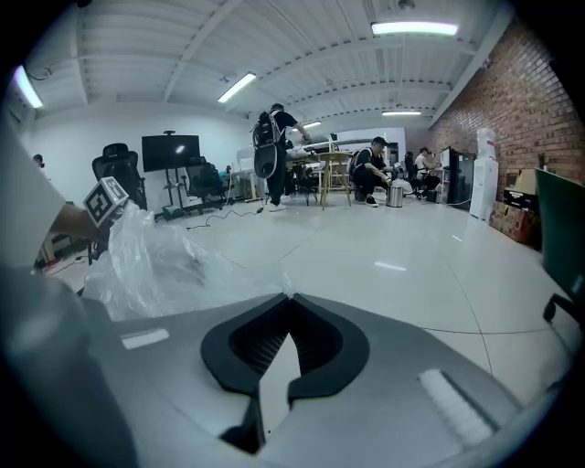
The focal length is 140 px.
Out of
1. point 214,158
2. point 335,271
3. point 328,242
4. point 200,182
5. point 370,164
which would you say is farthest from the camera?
point 214,158

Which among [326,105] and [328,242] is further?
[326,105]

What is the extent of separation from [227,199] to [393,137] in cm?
630.0

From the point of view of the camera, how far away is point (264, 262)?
64.7 centimetres

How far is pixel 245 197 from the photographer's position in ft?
12.642

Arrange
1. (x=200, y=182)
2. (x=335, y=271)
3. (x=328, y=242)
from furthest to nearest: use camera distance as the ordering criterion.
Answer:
(x=200, y=182), (x=328, y=242), (x=335, y=271)

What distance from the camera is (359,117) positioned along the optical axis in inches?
146.10

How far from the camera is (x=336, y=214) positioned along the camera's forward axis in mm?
1481

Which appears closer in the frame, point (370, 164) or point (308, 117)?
point (370, 164)

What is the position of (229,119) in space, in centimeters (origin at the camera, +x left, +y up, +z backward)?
(183.0, 326.0, -322.8)

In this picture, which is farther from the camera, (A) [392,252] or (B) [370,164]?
(B) [370,164]

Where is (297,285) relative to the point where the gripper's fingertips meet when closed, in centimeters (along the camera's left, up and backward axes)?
(-2.8, -15.3, -37.4)

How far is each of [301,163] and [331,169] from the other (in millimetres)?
3007

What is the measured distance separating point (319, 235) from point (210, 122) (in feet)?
13.736

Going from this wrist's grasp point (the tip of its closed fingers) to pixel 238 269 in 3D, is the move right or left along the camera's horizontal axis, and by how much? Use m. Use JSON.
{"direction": "left", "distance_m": 0.239}

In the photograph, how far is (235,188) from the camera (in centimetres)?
378.5

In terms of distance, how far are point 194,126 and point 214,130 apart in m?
0.571

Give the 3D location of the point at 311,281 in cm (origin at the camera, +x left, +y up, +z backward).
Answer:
(-7.3, -19.5, -49.8)

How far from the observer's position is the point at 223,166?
135.38 inches

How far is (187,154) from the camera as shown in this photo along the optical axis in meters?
2.294

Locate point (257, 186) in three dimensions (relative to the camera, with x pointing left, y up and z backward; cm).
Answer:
(90.1, 111.2, -345.8)

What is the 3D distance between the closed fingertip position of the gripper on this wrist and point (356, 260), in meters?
0.589

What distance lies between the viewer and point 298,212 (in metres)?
1.715

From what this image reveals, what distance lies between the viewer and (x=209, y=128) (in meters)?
2.847

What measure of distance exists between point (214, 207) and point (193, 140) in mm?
1577

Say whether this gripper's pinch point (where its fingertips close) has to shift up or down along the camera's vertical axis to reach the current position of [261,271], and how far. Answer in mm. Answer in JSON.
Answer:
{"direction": "down", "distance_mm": 129}

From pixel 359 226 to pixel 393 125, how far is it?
519.3cm
